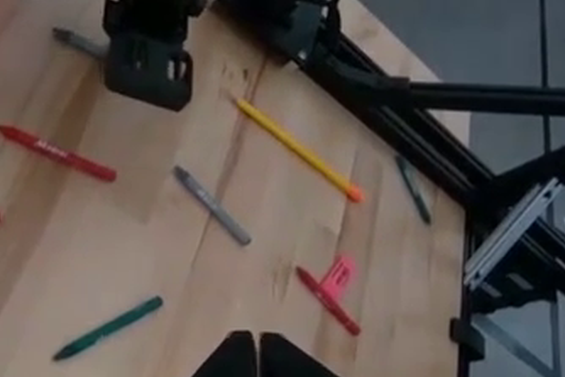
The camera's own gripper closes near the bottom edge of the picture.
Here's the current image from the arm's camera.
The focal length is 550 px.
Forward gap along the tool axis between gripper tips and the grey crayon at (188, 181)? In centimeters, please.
35.0
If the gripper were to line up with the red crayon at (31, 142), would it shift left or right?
left
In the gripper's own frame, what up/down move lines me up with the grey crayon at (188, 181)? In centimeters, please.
3.1 down
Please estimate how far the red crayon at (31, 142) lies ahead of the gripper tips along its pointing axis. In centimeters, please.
29.0
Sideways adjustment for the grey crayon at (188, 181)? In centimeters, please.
3.2 to the left
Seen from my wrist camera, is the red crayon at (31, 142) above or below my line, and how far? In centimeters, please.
0.8 up
